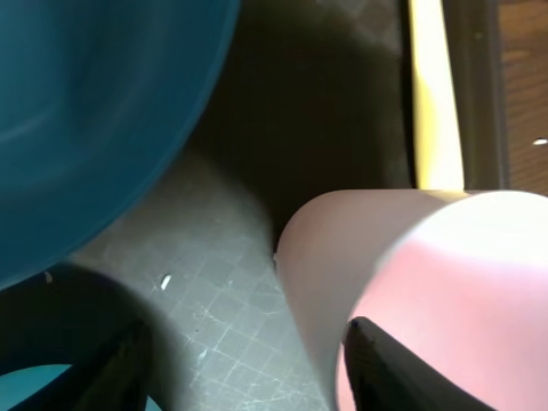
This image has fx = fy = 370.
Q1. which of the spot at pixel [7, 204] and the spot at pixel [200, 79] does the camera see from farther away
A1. spot at pixel [7, 204]

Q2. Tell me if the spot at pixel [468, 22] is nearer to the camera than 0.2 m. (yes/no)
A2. Yes

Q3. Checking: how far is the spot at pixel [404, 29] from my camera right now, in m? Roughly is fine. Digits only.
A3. 0.16

